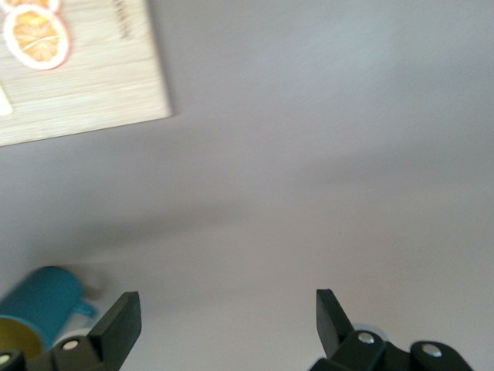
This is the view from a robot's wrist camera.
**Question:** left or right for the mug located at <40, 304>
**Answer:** Left.

